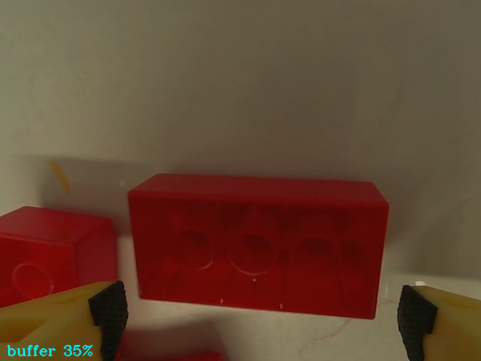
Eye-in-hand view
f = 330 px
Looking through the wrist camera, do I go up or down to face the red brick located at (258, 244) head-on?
It has to go up to point at the red brick located at (258, 244).
